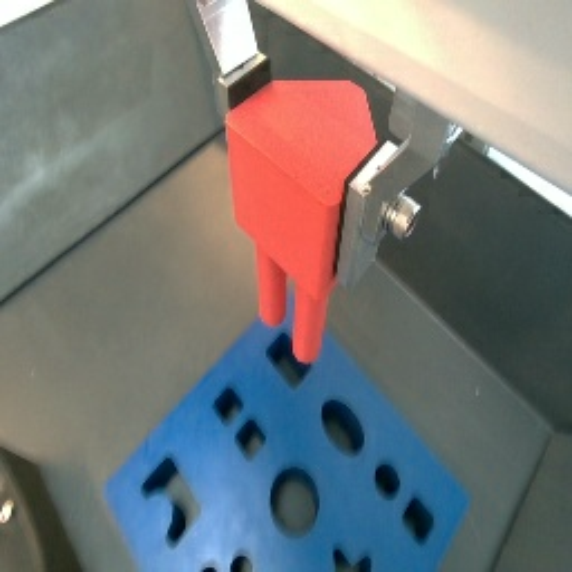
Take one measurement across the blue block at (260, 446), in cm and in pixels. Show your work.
Actual span ≈ 26.1 cm
Opposite edges: (139, 446), (425, 446)
Span in pixels = 425 − 139 = 286 px
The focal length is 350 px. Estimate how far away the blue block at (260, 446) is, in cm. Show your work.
Depth = focal length × actual span ÷ span in pixels = 350 × 26.1 ÷ 286 = 31.9 cm
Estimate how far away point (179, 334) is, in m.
0.419
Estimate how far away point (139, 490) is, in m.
0.302
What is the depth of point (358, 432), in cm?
33.8
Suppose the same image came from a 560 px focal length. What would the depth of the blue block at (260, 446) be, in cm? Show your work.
Depth = focal length × actual span ÷ span in pixels = 560 × 26.1 ÷ 286 = 51.1 cm
